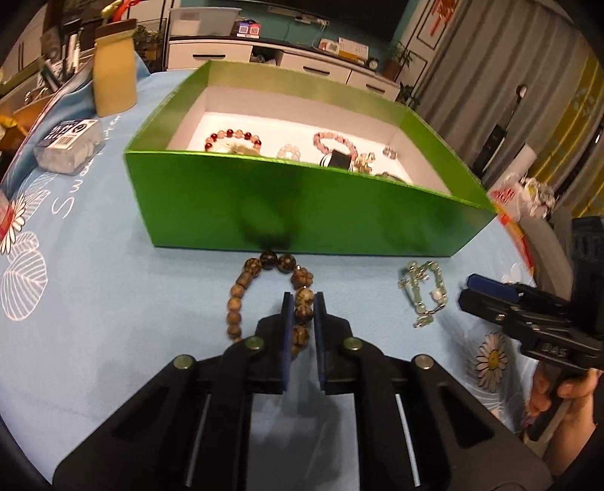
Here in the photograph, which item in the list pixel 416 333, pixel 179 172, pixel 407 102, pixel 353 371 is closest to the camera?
pixel 353 371

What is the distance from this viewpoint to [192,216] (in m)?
0.115

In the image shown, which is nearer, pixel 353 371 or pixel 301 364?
pixel 353 371

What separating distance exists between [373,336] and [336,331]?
0.067 metres

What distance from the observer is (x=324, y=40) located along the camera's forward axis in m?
1.468

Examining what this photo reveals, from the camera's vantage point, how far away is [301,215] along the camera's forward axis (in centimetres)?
12.7

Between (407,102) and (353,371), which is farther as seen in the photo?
(407,102)

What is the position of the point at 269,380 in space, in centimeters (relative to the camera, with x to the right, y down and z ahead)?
(-1.0, 4.6, 6.4)

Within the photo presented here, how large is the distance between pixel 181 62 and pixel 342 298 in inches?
71.34

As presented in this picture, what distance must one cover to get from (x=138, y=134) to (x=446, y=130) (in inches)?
108.17

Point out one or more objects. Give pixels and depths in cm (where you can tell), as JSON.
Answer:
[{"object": "green box", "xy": [302, 215], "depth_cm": 12.8}, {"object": "yellow jar", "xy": [113, 76]}, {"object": "clear plastic packet", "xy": [70, 145]}, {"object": "brown wooden bead bracelet", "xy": [242, 293]}]

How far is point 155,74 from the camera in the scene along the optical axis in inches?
11.49

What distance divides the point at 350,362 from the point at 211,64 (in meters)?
0.295

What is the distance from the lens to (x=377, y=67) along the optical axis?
173.2 centimetres

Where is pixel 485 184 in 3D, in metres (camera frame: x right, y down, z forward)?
(1.753, -0.525, 1.659)

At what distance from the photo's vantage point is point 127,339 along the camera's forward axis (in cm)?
9.3

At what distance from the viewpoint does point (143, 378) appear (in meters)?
0.085

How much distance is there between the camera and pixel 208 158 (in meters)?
0.088
